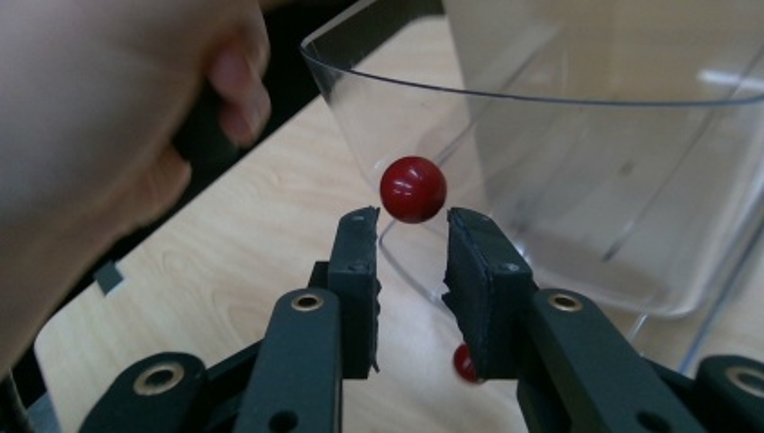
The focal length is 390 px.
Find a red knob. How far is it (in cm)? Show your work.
Pixel: (413, 188)
Edge pixels: (413, 156), (413, 222)
Size in pixels = 222 − 156 = 66 px
Real size ≈ 1.7 cm
Distance = focal length × real size / size in pixels = 390 × 1.7 / 66 = 10.0 cm
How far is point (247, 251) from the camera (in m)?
0.329
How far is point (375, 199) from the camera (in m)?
0.322
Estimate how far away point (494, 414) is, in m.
0.182
